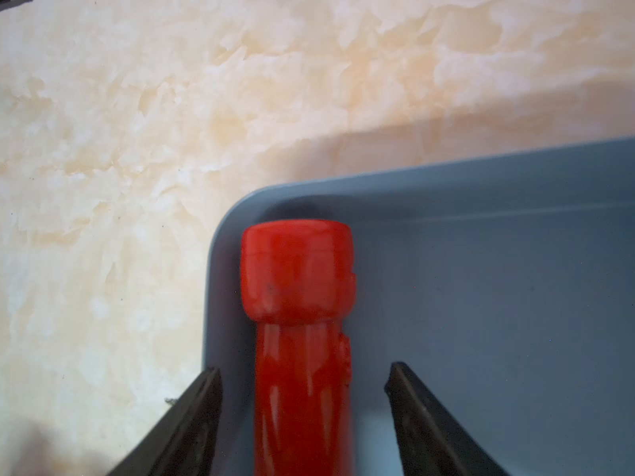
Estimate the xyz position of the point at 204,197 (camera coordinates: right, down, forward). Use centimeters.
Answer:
(-6.8, -2.3, 15.5)

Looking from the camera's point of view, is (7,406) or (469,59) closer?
(469,59)

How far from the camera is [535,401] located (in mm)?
103

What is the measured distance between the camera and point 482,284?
0.112 metres

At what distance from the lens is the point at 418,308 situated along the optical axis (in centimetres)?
11.6

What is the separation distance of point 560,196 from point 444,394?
0.271 feet

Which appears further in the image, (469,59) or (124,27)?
(124,27)

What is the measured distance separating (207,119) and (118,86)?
90mm

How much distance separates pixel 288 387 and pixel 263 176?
0.329 feet

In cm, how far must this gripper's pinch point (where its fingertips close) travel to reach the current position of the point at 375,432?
4.1

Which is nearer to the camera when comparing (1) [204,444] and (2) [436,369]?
(1) [204,444]

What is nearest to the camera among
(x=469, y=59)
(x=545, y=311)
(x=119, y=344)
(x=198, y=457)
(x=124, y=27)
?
(x=198, y=457)

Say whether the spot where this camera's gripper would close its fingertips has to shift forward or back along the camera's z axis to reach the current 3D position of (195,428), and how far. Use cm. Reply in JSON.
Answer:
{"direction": "back", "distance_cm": 2.1}

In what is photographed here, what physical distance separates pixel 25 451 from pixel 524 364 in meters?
0.275

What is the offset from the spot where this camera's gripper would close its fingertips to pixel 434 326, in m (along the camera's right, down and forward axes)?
(0.052, -0.014, 0.017)

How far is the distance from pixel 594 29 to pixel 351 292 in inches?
5.84

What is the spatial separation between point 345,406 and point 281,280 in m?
0.047

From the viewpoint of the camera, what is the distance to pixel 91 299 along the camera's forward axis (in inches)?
6.49

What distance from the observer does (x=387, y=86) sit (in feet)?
0.449

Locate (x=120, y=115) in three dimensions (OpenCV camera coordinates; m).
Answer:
(-0.142, -0.082, 0.184)

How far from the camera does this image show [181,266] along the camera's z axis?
0.498 feet

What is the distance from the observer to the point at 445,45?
0.133 m

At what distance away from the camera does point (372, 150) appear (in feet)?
0.439

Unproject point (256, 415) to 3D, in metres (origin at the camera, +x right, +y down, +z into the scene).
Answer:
(-0.021, 0.057, 0.093)

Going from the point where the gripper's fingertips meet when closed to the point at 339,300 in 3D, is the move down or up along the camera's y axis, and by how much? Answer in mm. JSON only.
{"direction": "up", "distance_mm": 29}

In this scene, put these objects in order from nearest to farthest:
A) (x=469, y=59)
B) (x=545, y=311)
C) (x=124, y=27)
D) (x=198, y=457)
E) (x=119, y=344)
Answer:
1. (x=198, y=457)
2. (x=545, y=311)
3. (x=469, y=59)
4. (x=119, y=344)
5. (x=124, y=27)

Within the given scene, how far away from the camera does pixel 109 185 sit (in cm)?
17.6
